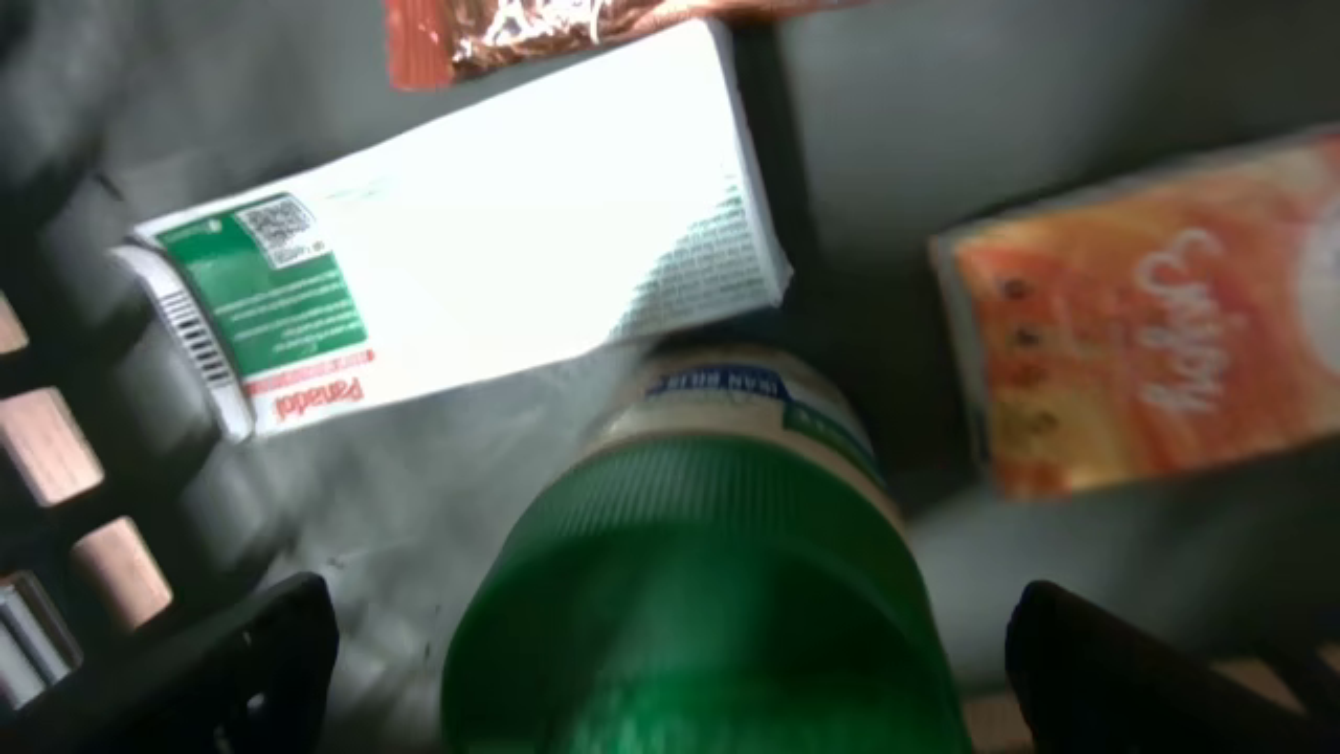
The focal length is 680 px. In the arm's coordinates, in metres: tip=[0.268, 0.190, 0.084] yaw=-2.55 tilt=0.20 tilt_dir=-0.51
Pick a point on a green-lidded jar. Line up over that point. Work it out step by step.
Green-lidded jar: pixel (696, 621)
Going straight down, the gripper lands at: (668, 618)
Gap right in the picture ≈ 0.004 m
Gap up in the picture ≈ 0.014 m
Picture right, in the arm's axes = (cos(yaw), sin(yaw)) = (cos(-2.55), sin(-2.55)) = (-0.830, -0.558)
Picture up, in the arm's axes = (-sin(yaw), cos(yaw)) = (0.558, -0.830)
Move = gap right × picture right + gap up × picture up = 0.004 × (-0.830, -0.558) + 0.014 × (0.558, -0.830) = (0.004, -0.014) m
Goal = tip + move = (0.268, 0.190) + (0.004, -0.014) = (0.272, 0.176) m
Distance to move = √(0.004² + (-0.014)²) = 0.015 m
Lined up before moving (within 0.02 m)? 0.015 < 0.02, so yes
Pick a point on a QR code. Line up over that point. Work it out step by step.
QR code: pixel (277, 220)
Going straight down, the gripper lands at: (668, 618)
Gap right in the picture ≈ -0.083 m
Gap up in the picture ≈ 0.051 m
Picture right, in the arm's axes = (cos(yaw), sin(yaw)) = (cos(-2.55), sin(-2.55)) = (-0.830, -0.558)
Picture up, in the arm's axes = (-sin(yaw), cos(yaw)) = (0.558, -0.830)
Move = gap right × picture right + gap up × picture up = -0.083 × (-0.830, -0.558) + 0.051 × (0.558, -0.830) = (0.097, 0.004) m
Goal = tip + move = (0.268, 0.190) + (0.097, 0.004) = (0.365, 0.194) m
Distance to move = √(0.097² + 0.004²) = 0.097 m
Lined up before moving (within 0.02 m)? 0.097 ≥ 0.02, so no
